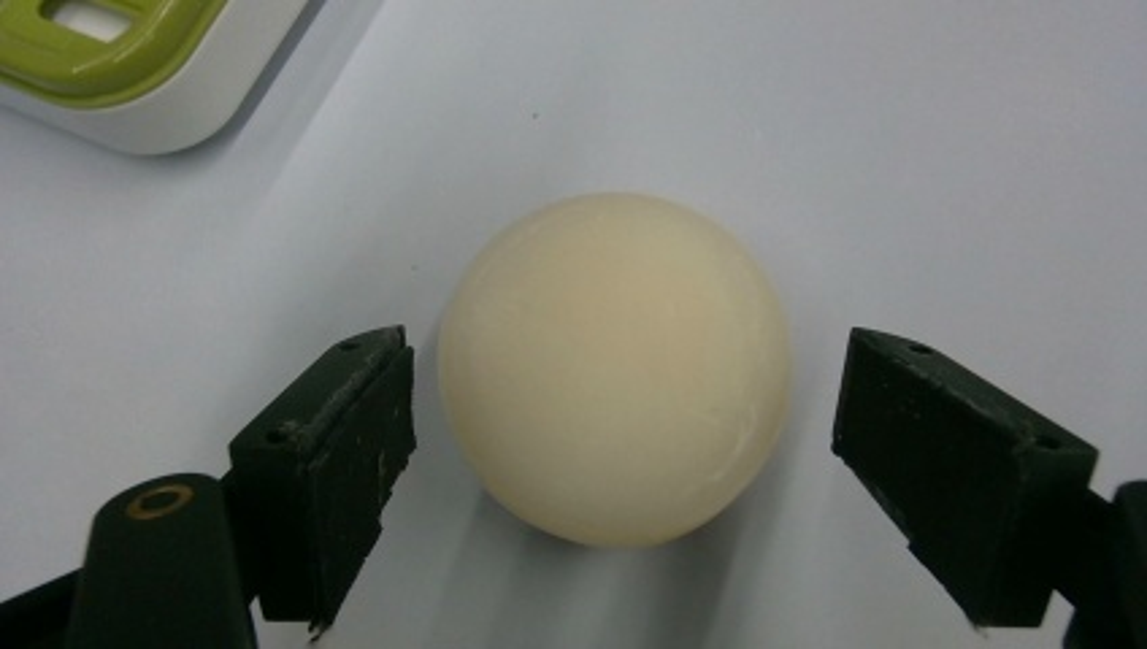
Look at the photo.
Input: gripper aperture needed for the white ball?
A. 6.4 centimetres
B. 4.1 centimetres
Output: A.
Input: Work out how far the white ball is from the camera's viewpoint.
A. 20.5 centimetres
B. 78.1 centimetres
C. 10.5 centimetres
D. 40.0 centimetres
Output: C.
